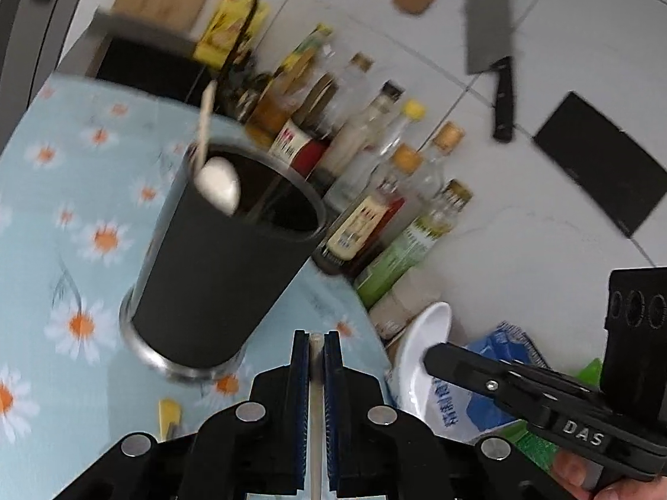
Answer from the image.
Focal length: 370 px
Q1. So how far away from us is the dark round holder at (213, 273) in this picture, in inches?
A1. Around 8.4 in

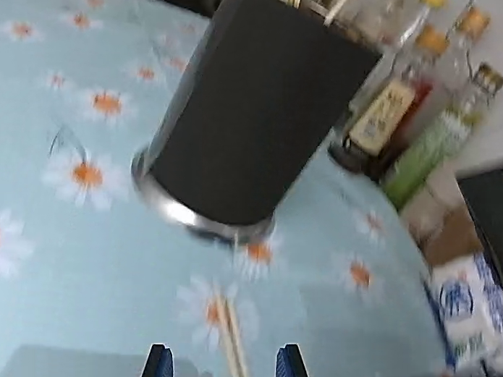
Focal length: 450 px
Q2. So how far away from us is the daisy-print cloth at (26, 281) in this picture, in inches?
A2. Around 8.6 in

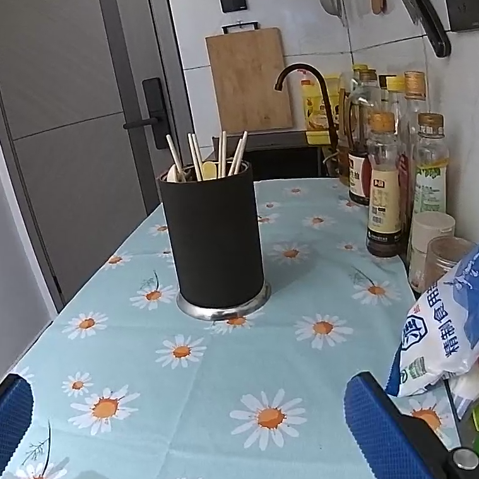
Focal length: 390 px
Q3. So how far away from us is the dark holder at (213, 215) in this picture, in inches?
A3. Around 15.9 in

